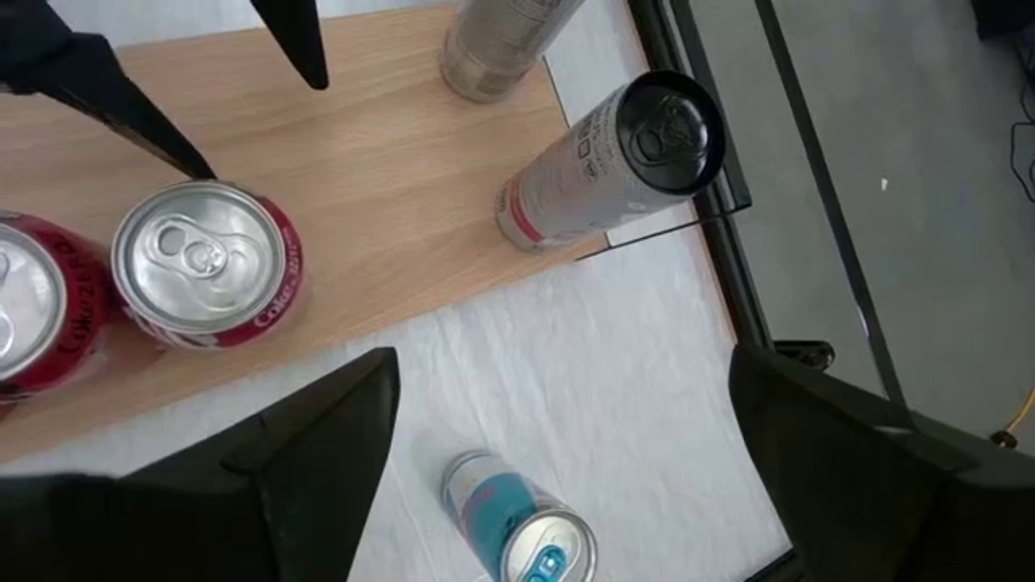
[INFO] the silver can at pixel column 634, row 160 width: 5.3 cm
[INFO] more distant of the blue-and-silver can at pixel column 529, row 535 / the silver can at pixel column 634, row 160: the blue-and-silver can
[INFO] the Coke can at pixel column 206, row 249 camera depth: 18.6 cm
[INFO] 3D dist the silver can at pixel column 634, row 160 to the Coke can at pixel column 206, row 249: 16.5 cm
